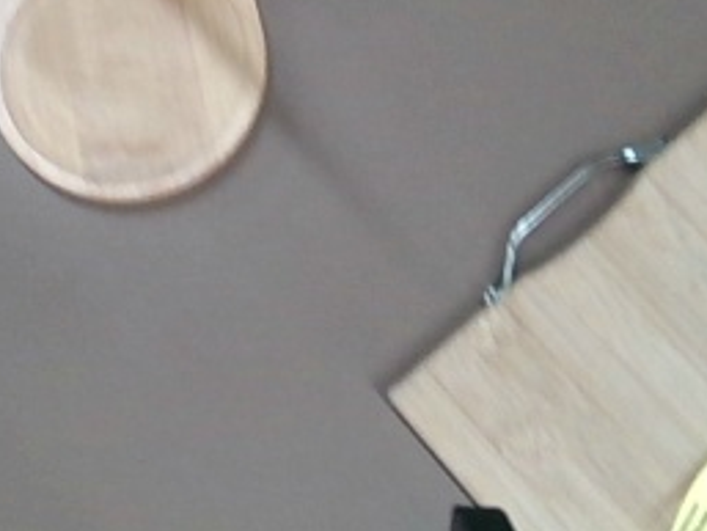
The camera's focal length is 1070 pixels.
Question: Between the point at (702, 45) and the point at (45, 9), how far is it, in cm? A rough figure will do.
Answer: 32

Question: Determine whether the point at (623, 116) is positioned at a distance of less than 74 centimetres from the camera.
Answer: Yes

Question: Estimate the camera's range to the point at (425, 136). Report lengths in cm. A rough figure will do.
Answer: 52

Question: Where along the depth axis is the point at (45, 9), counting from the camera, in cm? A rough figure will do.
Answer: 50

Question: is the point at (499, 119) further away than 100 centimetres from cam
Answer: No

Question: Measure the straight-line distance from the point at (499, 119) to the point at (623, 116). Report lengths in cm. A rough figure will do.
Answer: 6

